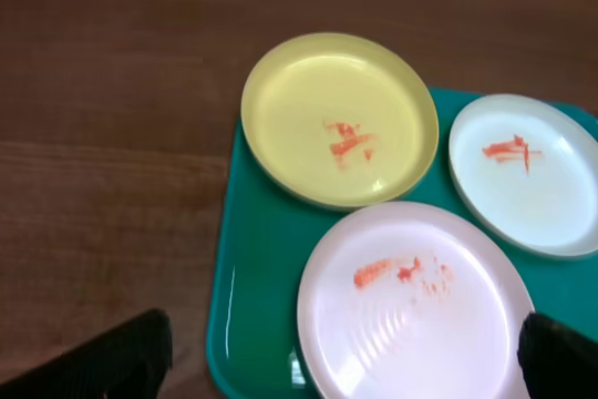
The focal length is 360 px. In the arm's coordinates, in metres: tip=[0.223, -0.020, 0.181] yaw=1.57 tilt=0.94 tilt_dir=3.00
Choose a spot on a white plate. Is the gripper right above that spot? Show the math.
White plate: at (409, 327)
Spot straight below the gripper: (295, 362)
Gap right in the image ≈ 0.085 m
Gap up in the image ≈ 0.027 m
Image right, in the arm's axes = (cos(yaw), sin(yaw)) = (cos(1.57), sin(1.57)) = (0.001, 1.000)
Image up, in the arm's axes = (-sin(yaw), cos(yaw)) = (-1.000, 0.001)
Move = gap right · image right + gap up · image up = 0.085 · (0.001, 1.000) + 0.027 · (-1.000, 0.001) = (-0.027, 0.085) m
New position = tip + move = (0.223, -0.020) + (-0.027, 0.085) = (0.196, 0.065) m
Distance to move = √((-0.027)² + 0.085²) = 0.089 m
Lined up (within 0.02 m)? 0.089 ≥ 0.02, so no
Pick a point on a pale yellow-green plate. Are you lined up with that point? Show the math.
Pale yellow-green plate: at (340, 118)
Spot straight below the gripper: (295, 362)
Gap right in the image ≈ 0.026 m
Gap up in the image ≈ 0.215 m
Image right, in the arm's axes = (cos(yaw), sin(yaw)) = (cos(1.57), sin(1.57)) = (0.001, 1.000)
Image up, in the arm's axes = (-sin(yaw), cos(yaw)) = (-1.000, 0.001)
Move = gap right · image right + gap up · image up = 0.026 · (0.001, 1.000) + 0.215 · (-1.000, 0.001) = (-0.215, 0.026) m
New position = tip + move = (0.223, -0.020) + (-0.215, 0.026) = (0.008, 0.006) m
Distance to move = √((-0.215)² + 0.026²) = 0.217 m
Lined up (within 0.02 m)? 0.217 ≥ 0.02, so no
